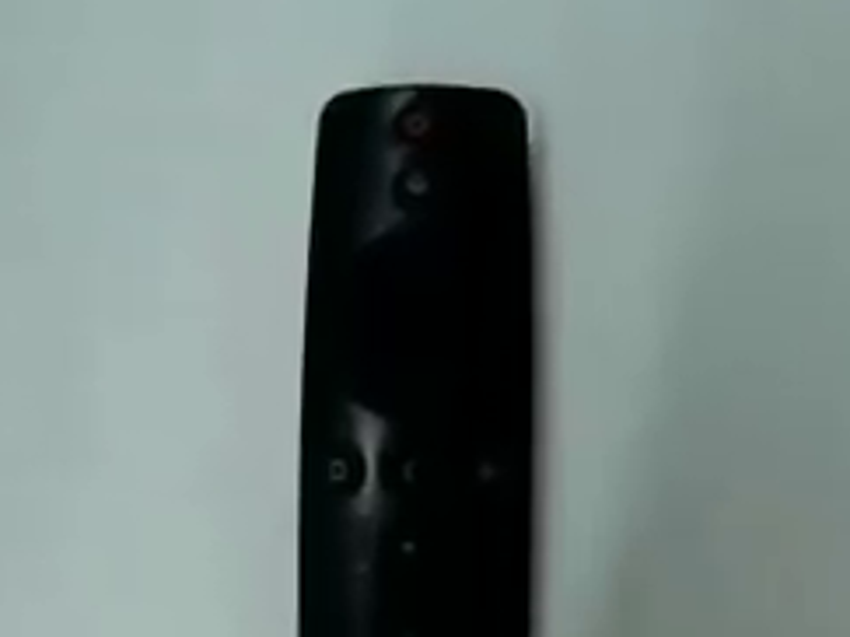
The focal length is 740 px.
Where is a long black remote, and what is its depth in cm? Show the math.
Location: (425, 236)
Edges: (302, 514), (529, 514)
Size in the image = 529 - 302 = 227 px
True size ≈ 3.5 cm
Distance = focal length * true size / size in the image = 740 * 3.5 / 227 = 11.4 cm
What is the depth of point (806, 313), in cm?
13.1
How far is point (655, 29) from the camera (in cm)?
13.9
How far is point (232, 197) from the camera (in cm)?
13.8
